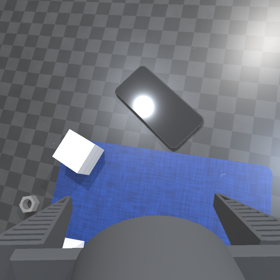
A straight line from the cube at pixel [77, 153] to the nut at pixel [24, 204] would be 14 centimeters long.
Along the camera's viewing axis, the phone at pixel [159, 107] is 36 centimeters out.
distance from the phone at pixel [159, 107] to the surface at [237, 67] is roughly 14 centimeters
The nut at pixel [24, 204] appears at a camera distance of 36 centimeters.
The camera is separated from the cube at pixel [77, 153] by 32 centimeters.
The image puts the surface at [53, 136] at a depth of 38 centimeters.
